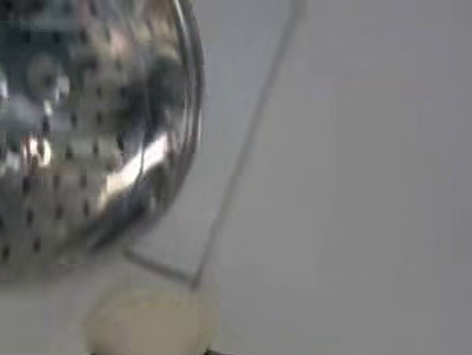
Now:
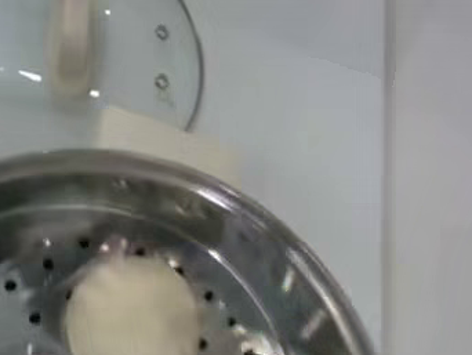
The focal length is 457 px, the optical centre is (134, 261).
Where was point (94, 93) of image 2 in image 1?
out of view
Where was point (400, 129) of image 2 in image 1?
[284, 84]
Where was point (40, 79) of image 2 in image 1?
out of view
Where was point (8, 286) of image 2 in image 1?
out of view
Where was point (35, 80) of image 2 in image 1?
out of view
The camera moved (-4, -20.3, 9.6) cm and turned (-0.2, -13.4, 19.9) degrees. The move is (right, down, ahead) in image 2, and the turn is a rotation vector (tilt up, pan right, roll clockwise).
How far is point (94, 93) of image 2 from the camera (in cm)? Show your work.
In image 1: out of view, so can't triangulate
Depth: about 45.1 cm
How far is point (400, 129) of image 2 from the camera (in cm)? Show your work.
In image 1: (284, 84)
Lens distortion: small
Corrected for the turn = (284, 84) rotated by (0.2, 13.4, -19.9) degrees = (332, 1)
Shift in y = 1 - 129 = -128 px
Pixels from centre = 1 - 261 = -260 px
Depth = (focal length * move down - pixels from centre * move ahead) / shift = (457 * (-20.3) - (-260) * 9.6) / (-128) = (-9277.1 - (-2496)) / (-128) = -6781.1 / (-128) = 53.0 cm
